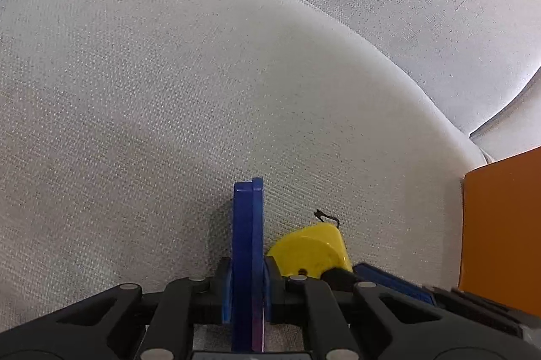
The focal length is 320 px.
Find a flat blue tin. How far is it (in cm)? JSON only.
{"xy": [248, 246], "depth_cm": 13.2}
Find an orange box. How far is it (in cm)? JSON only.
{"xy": [511, 228], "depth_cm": 23.3}
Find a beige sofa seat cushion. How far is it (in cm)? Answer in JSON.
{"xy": [122, 119], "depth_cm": 15.3}
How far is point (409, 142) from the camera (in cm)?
26.8
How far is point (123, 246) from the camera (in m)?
0.138
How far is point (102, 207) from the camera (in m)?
0.138
